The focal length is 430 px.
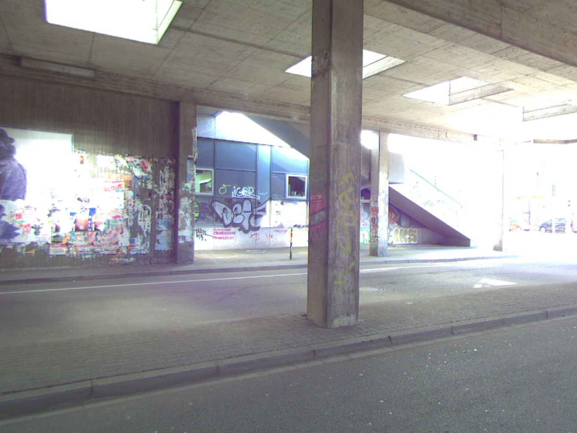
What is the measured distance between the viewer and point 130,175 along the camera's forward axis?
12.2 metres

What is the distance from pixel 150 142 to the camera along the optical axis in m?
12.4

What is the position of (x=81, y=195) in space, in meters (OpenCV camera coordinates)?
(-5.28, -0.52, 11.68)

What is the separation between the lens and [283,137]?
16232 millimetres

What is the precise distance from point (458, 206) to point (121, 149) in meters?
14.9

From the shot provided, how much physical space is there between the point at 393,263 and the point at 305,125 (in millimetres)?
8643

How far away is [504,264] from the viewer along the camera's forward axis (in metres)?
12.6

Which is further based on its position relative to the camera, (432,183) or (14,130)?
(432,183)

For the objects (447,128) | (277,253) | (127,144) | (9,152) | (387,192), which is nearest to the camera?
(9,152)

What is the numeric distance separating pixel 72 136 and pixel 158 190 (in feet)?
7.92

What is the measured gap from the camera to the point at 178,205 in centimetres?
1258

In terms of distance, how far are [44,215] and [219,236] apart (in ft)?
21.5

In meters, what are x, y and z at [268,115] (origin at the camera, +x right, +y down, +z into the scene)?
(-0.62, -3.15, 14.14)

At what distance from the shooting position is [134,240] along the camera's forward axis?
1228cm

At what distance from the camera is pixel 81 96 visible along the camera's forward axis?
11626mm

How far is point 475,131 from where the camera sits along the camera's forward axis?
58.5 feet

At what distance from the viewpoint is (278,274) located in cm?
1077

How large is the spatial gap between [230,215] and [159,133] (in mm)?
5310

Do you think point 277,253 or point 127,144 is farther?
point 277,253

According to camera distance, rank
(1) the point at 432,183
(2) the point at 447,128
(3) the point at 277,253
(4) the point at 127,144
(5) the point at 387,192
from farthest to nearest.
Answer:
(1) the point at 432,183
(5) the point at 387,192
(2) the point at 447,128
(3) the point at 277,253
(4) the point at 127,144

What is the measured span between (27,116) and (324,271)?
31.2ft

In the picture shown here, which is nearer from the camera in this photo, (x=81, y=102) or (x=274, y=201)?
(x=81, y=102)

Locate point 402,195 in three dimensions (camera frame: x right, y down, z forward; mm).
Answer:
(5084, -884, 18814)
